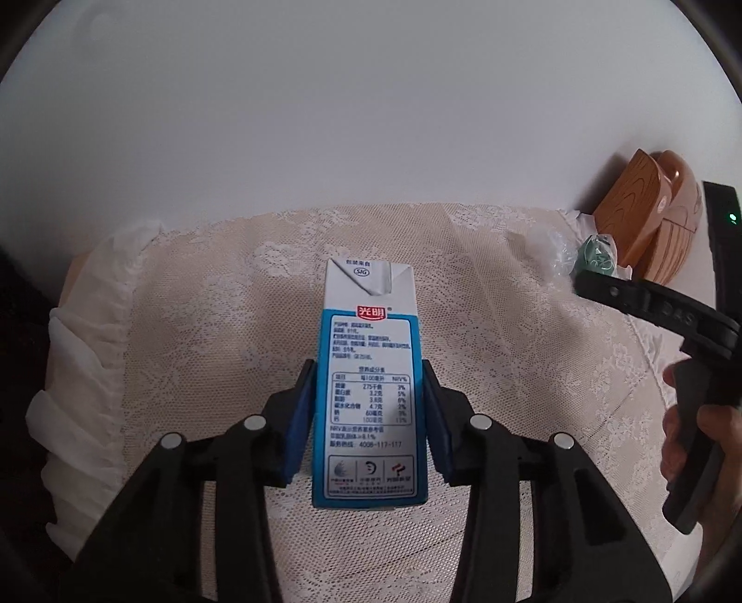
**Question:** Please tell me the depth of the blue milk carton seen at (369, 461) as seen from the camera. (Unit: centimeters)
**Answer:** 8.6 centimeters

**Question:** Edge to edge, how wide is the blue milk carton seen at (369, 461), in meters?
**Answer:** 0.039 meters

